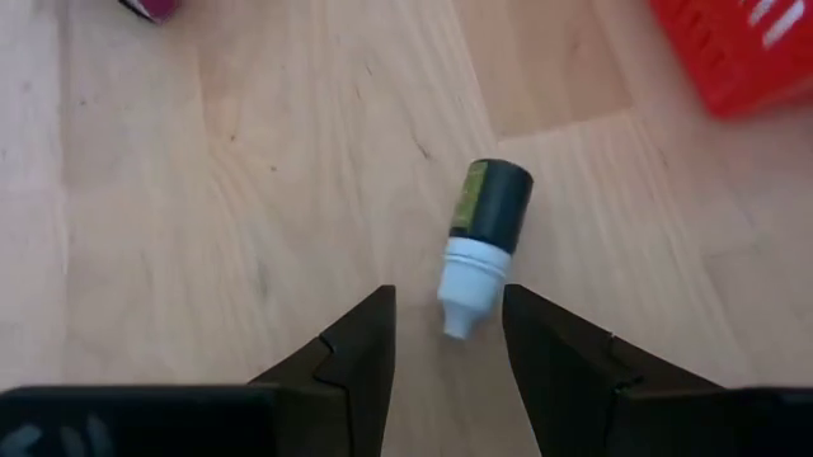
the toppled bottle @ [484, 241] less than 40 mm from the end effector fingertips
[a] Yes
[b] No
[a] Yes
